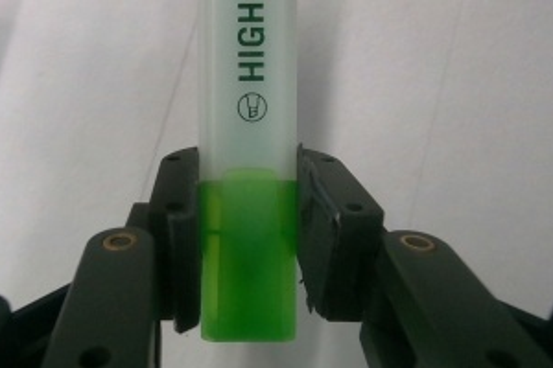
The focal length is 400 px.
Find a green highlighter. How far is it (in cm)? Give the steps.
Location: (249, 184)
Endpoints: (200, 171), (295, 171)
Size in pixels = 295 - 200 = 95 px
Real size ≈ 2.2 cm
Depth = focal length × real size / size in pixels = 400 × 2.2 / 95 = 9.3 cm
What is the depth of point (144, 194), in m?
0.150
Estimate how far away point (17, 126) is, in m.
0.166
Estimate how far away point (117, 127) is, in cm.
15.6
